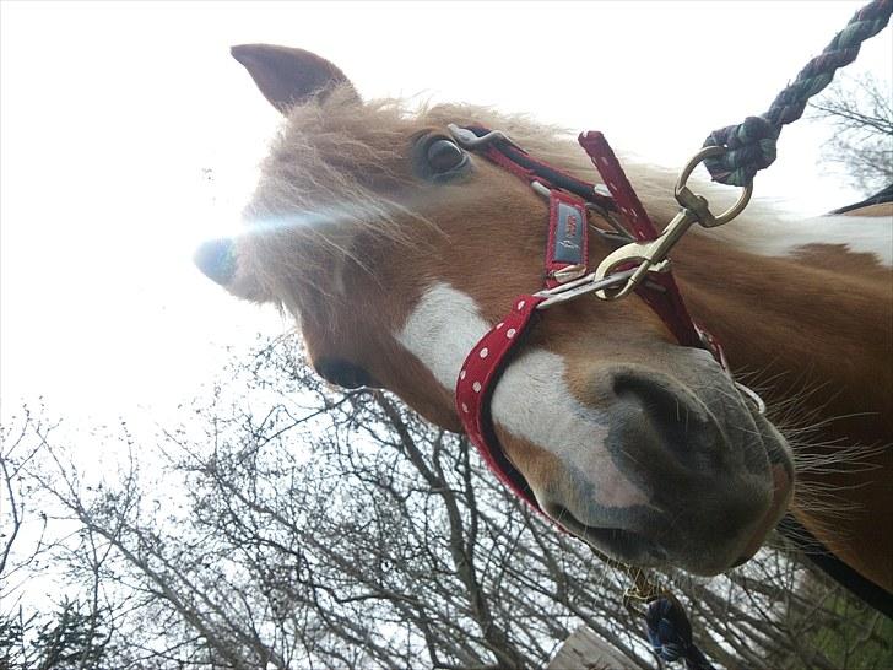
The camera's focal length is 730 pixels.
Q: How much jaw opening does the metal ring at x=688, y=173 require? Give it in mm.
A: 40 millimetres
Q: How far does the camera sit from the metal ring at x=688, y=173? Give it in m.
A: 0.396 metres
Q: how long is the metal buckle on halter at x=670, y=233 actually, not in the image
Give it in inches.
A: 4.0 inches
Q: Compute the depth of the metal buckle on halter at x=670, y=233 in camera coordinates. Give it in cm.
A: 37.6 centimetres
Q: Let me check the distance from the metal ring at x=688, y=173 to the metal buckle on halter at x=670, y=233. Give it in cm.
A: 4.3 centimetres
